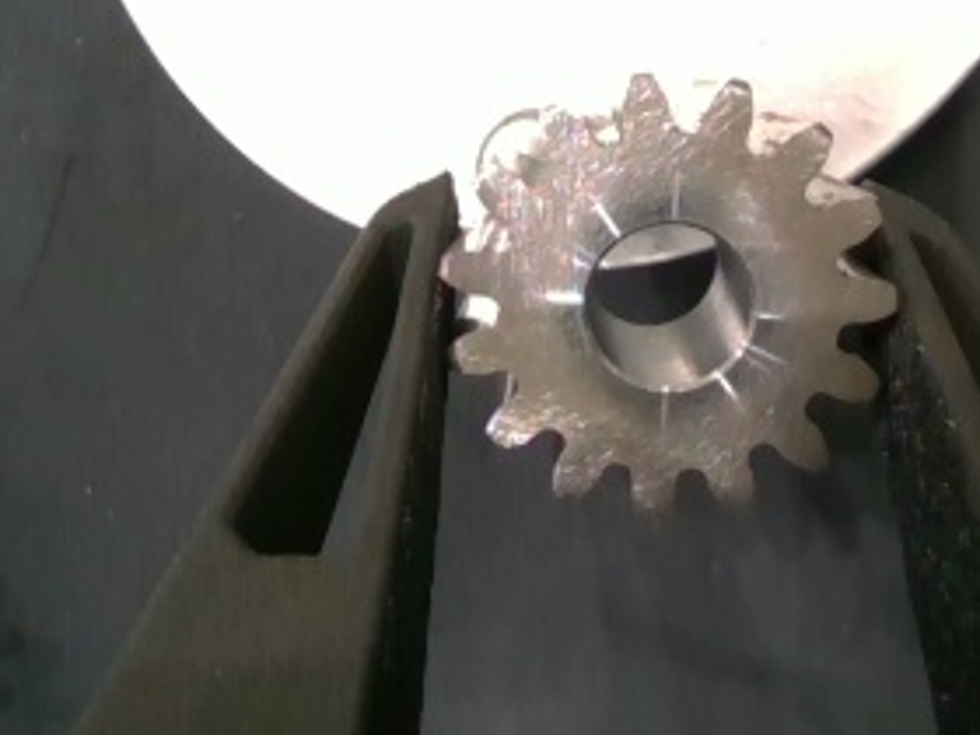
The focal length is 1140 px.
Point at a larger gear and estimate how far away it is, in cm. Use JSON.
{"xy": [684, 390], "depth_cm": 10.3}
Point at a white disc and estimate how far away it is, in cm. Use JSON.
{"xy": [358, 29], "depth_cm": 15.5}
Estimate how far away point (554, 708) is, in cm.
17.5
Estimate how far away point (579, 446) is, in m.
0.104
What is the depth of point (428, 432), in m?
0.094
